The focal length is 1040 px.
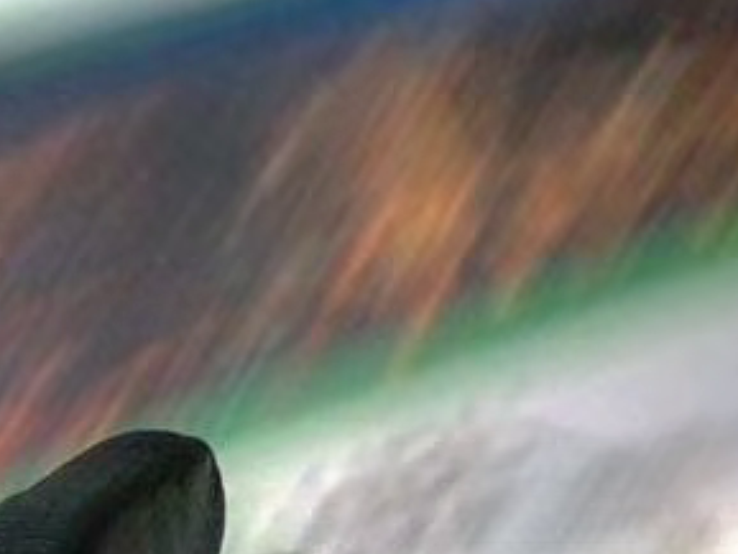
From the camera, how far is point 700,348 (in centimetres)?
15.1

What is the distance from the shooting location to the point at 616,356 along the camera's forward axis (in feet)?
0.496

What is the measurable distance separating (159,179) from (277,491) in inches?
2.12

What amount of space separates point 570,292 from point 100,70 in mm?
85

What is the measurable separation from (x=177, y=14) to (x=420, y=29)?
0.041 meters

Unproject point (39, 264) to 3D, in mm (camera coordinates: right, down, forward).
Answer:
(-49, -1, 163)

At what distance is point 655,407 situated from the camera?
148 millimetres

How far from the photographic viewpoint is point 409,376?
0.152 meters

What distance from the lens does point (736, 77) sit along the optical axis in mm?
169

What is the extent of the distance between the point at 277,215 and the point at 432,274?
2.6cm

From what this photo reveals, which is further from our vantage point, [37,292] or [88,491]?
[37,292]

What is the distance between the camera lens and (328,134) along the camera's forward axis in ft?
0.555

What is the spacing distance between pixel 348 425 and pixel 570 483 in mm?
33

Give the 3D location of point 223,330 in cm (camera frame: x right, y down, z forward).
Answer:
(-2.1, 0.8, 15.7)

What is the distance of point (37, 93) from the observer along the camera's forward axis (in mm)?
177

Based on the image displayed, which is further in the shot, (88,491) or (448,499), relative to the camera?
(448,499)

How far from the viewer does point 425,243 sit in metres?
0.160

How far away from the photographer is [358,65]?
0.175 metres

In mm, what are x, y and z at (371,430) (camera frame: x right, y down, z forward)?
(1, 22, 149)

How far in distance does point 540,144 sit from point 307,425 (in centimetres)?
5.8

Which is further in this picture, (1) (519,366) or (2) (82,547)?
(1) (519,366)
